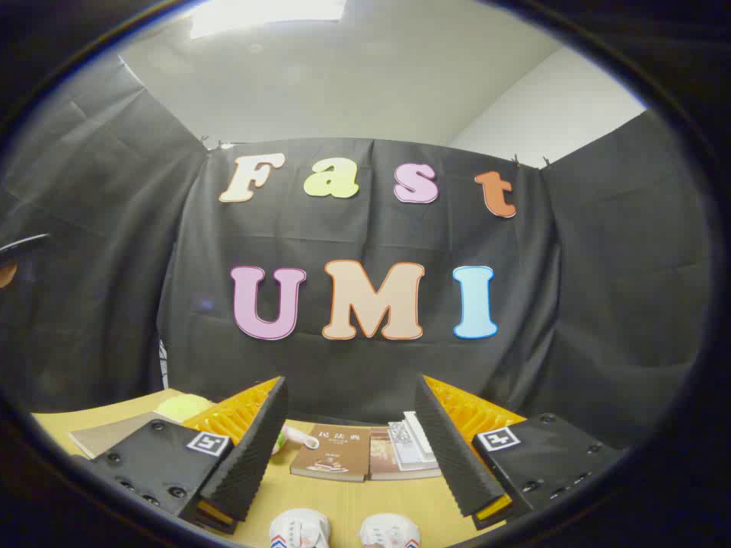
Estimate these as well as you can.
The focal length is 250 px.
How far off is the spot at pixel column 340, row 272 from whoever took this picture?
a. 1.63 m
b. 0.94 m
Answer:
b
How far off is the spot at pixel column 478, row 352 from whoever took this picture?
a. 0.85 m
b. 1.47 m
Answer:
a
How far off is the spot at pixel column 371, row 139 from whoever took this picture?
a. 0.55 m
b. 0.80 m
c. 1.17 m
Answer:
c
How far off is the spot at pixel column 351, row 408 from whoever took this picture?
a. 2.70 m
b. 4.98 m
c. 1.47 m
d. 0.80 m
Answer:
d
